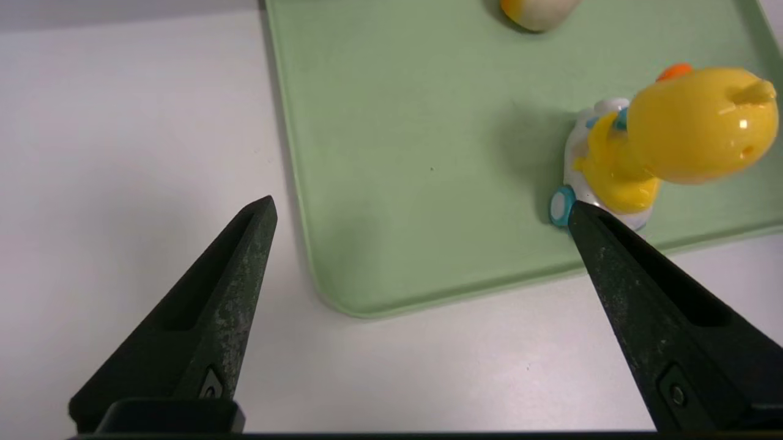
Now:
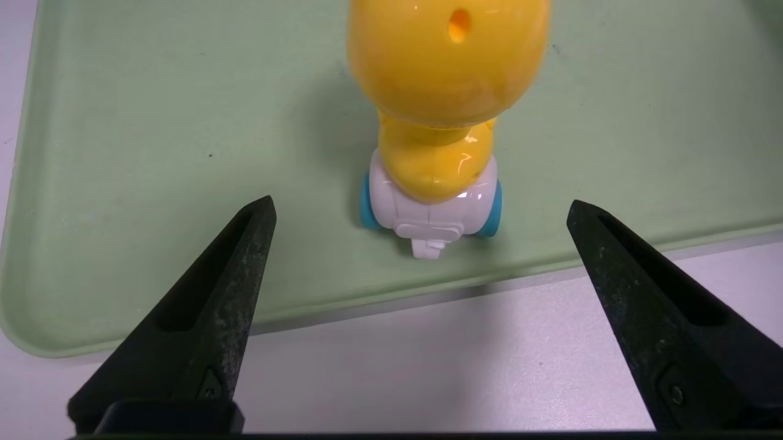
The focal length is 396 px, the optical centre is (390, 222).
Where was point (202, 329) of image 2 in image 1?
on the gripper
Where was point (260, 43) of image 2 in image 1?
[452, 80]
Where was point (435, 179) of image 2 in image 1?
[641, 203]
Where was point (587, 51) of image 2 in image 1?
hidden
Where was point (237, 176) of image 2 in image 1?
[455, 186]
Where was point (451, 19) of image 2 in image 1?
[743, 151]
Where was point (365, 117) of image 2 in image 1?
[537, 144]
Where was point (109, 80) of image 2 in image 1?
[337, 103]
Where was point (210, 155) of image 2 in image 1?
[432, 169]
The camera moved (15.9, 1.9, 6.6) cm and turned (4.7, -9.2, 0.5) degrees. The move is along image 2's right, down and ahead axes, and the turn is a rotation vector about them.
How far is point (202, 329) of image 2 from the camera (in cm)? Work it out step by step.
In image 1: it moves with the camera, so can't triangulate
Depth ≈ 7.4 cm
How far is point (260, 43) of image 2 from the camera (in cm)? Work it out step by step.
In image 1: (452, 80)
Lens distortion: small
Without the rotation = (452, 80) rotated by (-4.7, 9.2, -0.5) degrees = (516, 110)
Disparity in x = 516 − 260 = 256 px
Pixels from centre = 516 − 390 = 126 px
Depth = (focal length × move right − pixels from centre × move ahead) / disparity = (396 × 15.9 − 126 × 6.6) / 256 = (6296.4 − 831.6) / 256 = 5464.8 / 256 = 21.3 cm
